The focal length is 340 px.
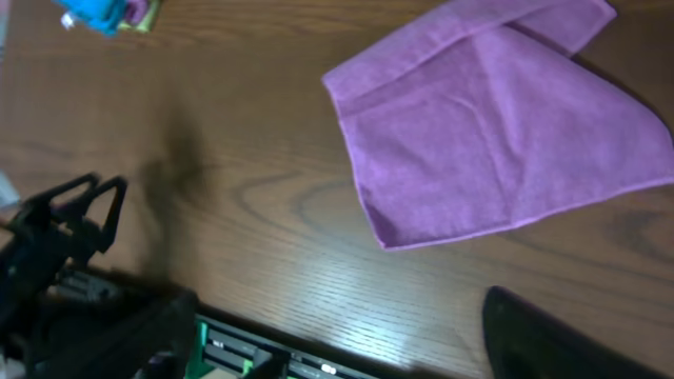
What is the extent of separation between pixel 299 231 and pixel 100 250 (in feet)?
0.740

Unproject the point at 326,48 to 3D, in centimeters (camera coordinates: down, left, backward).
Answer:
(-17.3, 0.9, -42.4)

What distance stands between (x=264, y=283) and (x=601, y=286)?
36.1 cm

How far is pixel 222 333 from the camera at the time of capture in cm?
44.5

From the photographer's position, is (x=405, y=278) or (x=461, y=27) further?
(x=405, y=278)

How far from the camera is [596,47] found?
31.3 cm

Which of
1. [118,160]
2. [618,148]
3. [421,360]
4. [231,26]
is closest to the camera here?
[618,148]

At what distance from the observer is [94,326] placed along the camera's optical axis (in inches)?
16.58

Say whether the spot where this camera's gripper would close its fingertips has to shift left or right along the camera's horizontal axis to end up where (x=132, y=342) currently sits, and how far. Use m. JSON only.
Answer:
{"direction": "left", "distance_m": 0.040}

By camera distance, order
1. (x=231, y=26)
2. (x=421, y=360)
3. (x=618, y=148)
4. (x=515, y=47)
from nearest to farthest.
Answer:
(x=618, y=148)
(x=515, y=47)
(x=421, y=360)
(x=231, y=26)

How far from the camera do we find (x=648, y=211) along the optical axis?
292 millimetres

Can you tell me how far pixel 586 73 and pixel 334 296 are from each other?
34.2 centimetres

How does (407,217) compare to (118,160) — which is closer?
(407,217)

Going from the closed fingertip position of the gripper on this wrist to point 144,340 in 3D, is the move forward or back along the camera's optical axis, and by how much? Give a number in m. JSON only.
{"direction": "back", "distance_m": 0.023}

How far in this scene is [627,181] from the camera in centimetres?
29.7

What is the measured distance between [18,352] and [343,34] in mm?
513

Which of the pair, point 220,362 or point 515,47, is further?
point 220,362

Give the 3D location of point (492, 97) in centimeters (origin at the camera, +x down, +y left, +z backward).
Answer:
(-9.2, -16.2, -34.7)

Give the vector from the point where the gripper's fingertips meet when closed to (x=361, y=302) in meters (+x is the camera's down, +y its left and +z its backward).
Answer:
(0.097, -0.032, -0.297)

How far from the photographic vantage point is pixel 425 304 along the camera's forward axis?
0.362m

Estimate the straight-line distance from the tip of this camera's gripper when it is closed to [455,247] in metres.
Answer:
0.289

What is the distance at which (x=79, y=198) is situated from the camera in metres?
0.365

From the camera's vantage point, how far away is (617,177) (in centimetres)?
30.0

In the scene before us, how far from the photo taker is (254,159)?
46.1 centimetres

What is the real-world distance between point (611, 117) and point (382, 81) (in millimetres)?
214

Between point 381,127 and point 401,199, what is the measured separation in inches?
3.35

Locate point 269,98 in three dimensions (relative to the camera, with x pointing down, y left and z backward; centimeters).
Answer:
(-11.9, 8.6, -45.6)
